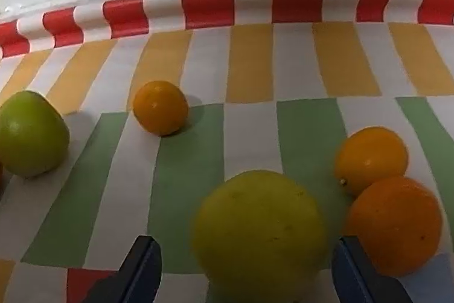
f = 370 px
> To reach the small orange near (396,216), which way would the large yellow-green round fruit near (259,241) need to slide across the image, right or left?
right
> The large yellow-green round fruit near (259,241) narrower than 1.3 inches? (yes/no)
no
